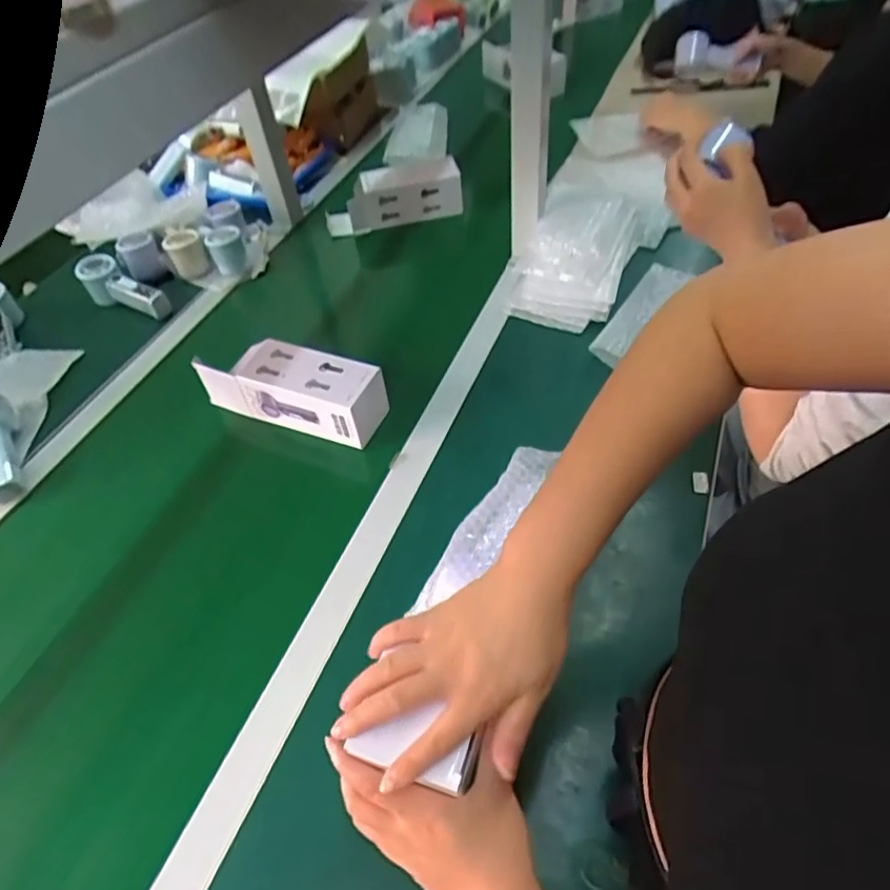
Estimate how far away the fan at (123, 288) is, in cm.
93.6
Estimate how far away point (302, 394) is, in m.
0.698
